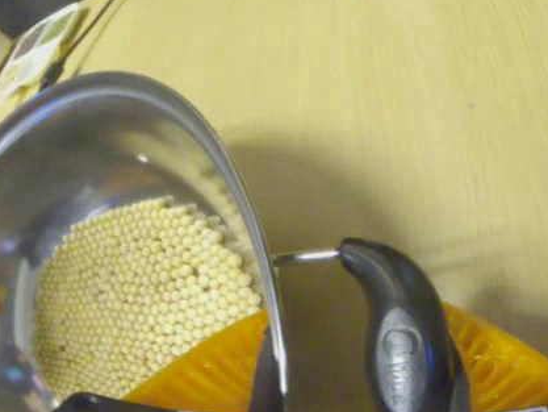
(1) Is it the case that the pot at 75,159 lies farther from the camera than the surface at 272,309?
Solution: Yep.
(2) Is it the case that the surface at 526,283 lies farther from the camera than the surface at 323,352?
Solution: Nope.
(3) Please estimate how far the surface at 196,290 lies from the surface at 88,99.
Solution: 12.3 cm.
(4) Checking: how far is the surface at 196,290 from my camera right now?
Solution: 21.3 cm.
(5) So how far away from us is the surface at 88,99 in this picture?
Solution: 20.1 cm.
(6) Tell me how far into the scene the surface at 383,180 sits, measured from the camera.
Solution: 23.0 cm.
(7) From this vantage point, how far off is the surface at 413,350?
Solution: 10.0 cm.
